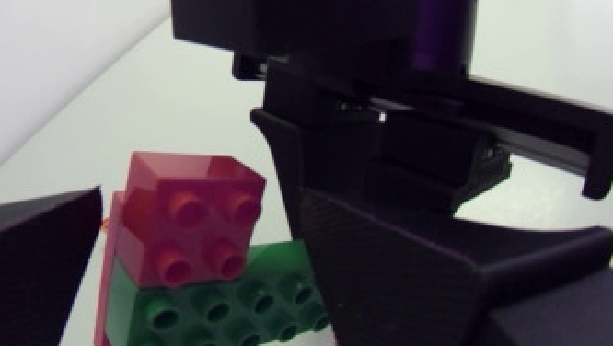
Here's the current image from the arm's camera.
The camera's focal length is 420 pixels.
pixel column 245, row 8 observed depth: 0.073 meters
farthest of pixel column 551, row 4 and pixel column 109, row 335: pixel column 551, row 4
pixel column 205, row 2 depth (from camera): 0.083 meters
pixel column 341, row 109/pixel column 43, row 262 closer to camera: pixel column 43, row 262
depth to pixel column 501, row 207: 0.255 meters
